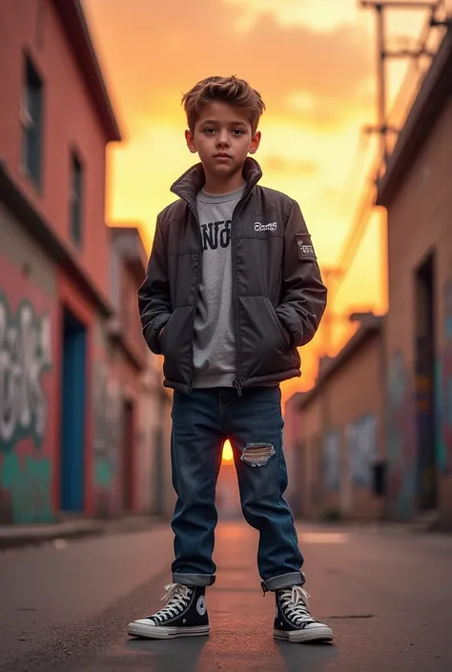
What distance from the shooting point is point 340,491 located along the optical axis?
33.8 meters

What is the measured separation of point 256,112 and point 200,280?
23.4 inches

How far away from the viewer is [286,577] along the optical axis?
10.9 feet

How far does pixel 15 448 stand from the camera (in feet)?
39.1

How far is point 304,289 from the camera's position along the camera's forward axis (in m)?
3.46

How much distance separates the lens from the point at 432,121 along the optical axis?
593 inches

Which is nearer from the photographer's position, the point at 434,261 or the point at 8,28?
the point at 8,28

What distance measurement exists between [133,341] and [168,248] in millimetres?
26043

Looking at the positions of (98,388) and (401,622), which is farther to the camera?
(98,388)

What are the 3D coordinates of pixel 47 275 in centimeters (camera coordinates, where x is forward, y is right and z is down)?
(1390, -238, -80)

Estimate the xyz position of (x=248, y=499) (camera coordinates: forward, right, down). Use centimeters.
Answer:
(336, 7, 53)

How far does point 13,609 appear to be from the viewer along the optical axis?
417cm

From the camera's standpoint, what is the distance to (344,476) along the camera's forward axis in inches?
1298

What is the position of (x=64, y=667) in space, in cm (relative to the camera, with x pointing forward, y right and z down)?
(277, -43, 88)

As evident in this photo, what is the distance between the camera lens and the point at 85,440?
18109 mm

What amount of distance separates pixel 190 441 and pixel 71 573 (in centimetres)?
312

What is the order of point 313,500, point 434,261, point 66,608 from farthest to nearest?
point 313,500 → point 434,261 → point 66,608

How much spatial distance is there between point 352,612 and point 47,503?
10.0m

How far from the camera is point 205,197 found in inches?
142

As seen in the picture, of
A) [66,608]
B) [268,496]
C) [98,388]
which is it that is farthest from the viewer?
[98,388]

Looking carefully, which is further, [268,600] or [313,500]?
[313,500]

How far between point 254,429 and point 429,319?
14.5m

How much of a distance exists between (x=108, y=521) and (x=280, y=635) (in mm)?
16978
